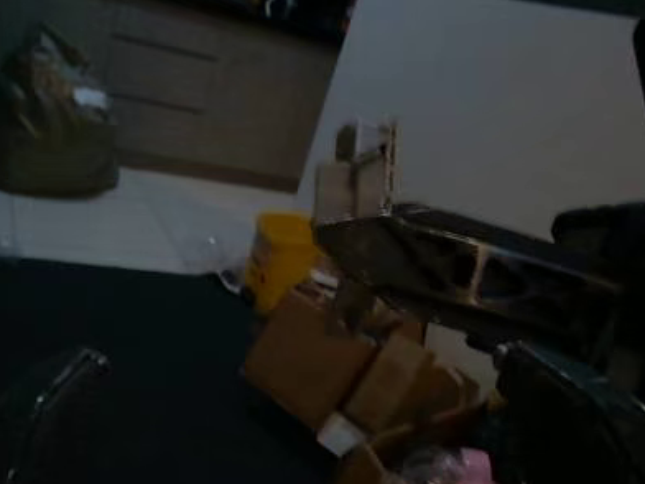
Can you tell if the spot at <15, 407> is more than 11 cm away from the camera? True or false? False.
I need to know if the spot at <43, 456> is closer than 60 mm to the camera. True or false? False.
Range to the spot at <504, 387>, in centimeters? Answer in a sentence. In camera coordinates, the spot at <504, 387> has a depth of 10.7 cm.
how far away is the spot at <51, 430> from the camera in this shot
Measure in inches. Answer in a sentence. From where the picture was taken, the spot at <51, 430> is about 3.0 in away.
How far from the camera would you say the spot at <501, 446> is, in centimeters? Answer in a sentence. Measured from the camera, the spot at <501, 446> is 113.0 cm away.
